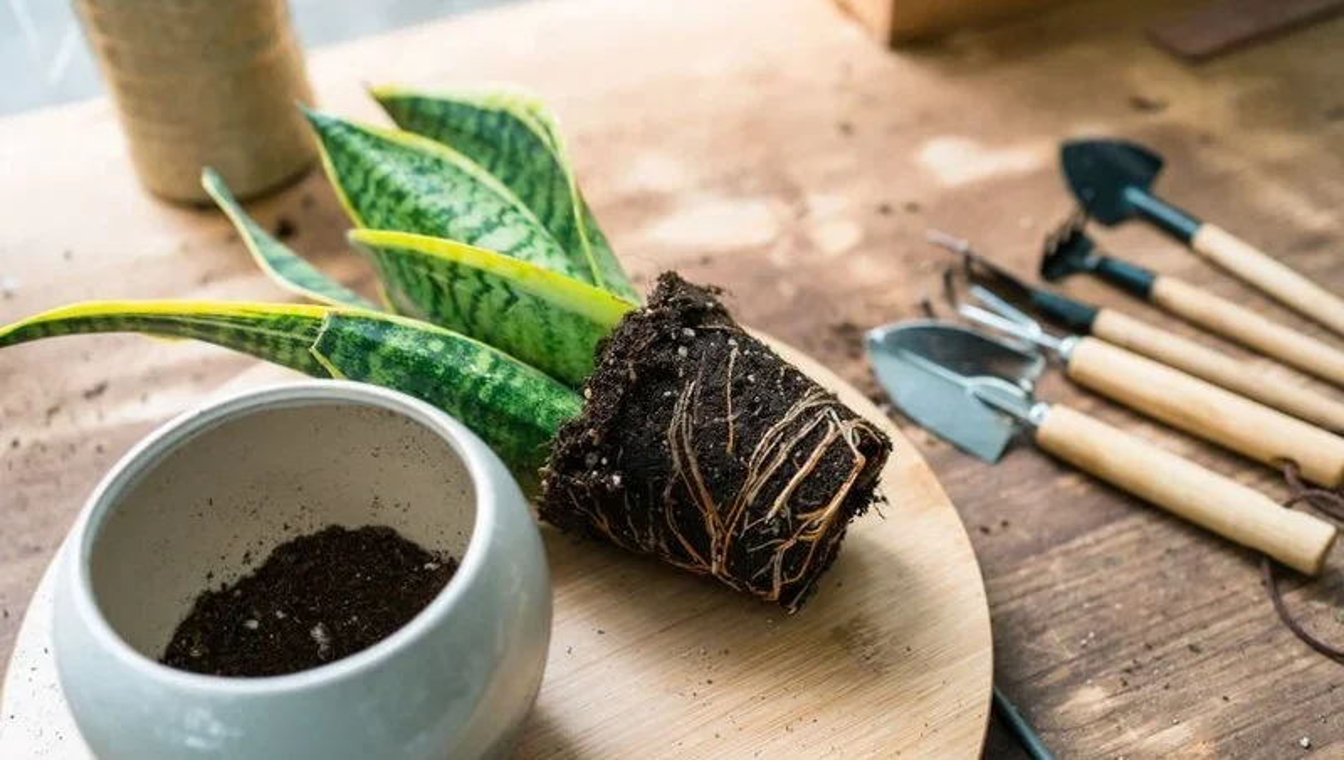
* **point-to-point distance the metal tool head near (956, 382)–the variegated green leaf near (494, 301):** 16.3 centimeters.
* **the pot rim range from camera:** 50.9 centimeters.
* **the metal tool head near (956, 382) z-depth:** 63.6 centimeters.
* **nearer of point (1060, 131) and point (330, 550):** Point (330, 550).
